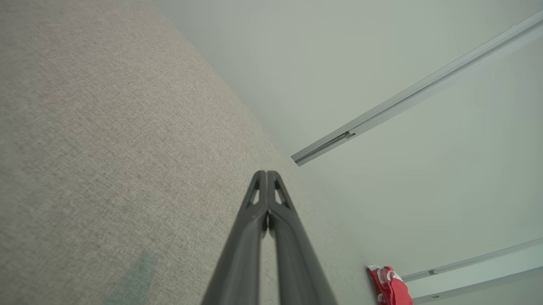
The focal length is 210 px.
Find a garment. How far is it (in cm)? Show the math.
Location: (390, 286)
Edge pixels: (375, 290), (402, 281)
Size in pixels = √((402 − 375)² + (290 − 281)²) = 28 px
Actual size ≈ 6.6 cm
Distance from the camera = focal length × actual size / size in pixels = 210 × 6.6 / 28 = 49.5 cm
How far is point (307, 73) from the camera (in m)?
0.675
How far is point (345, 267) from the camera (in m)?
0.407
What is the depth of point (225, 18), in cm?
61.2
